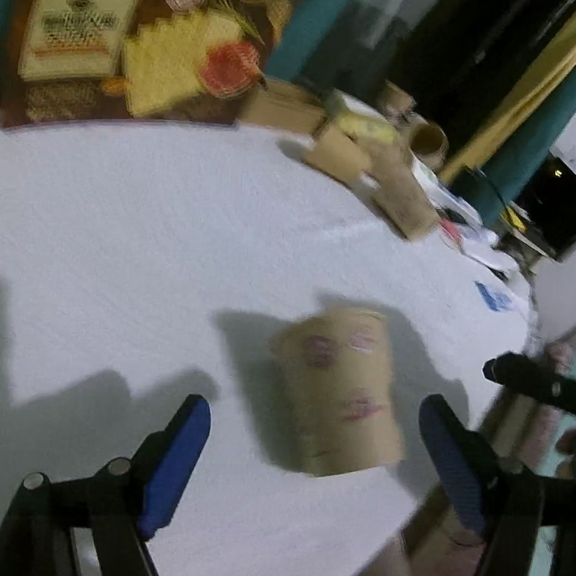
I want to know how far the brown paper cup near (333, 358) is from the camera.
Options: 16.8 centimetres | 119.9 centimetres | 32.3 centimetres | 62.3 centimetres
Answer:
16.8 centimetres
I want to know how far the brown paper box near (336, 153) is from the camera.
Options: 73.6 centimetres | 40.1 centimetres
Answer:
40.1 centimetres
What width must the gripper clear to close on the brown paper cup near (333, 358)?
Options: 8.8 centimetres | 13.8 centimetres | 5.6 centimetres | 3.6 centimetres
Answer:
5.6 centimetres
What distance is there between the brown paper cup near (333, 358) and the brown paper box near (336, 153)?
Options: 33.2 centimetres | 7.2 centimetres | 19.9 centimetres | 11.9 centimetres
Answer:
33.2 centimetres
